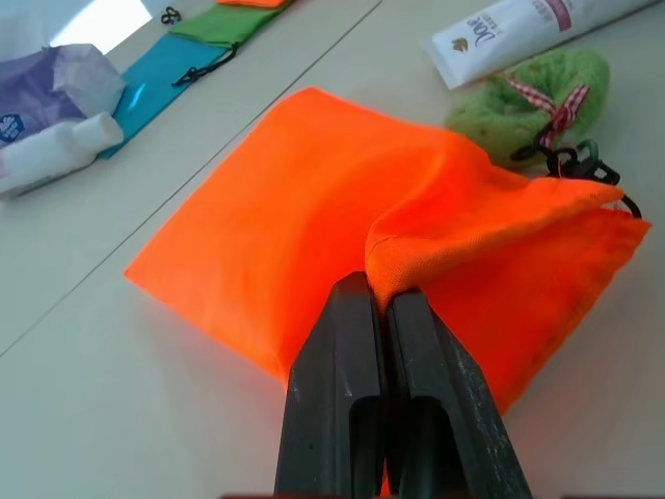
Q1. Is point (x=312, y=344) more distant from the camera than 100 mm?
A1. no

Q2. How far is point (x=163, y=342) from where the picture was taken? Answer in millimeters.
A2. about 192 mm

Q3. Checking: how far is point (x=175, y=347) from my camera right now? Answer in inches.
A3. about 7.4 in

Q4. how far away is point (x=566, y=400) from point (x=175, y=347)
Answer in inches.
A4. about 6.1 in

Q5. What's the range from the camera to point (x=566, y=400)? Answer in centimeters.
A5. about 11.5 cm

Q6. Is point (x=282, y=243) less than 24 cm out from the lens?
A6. yes

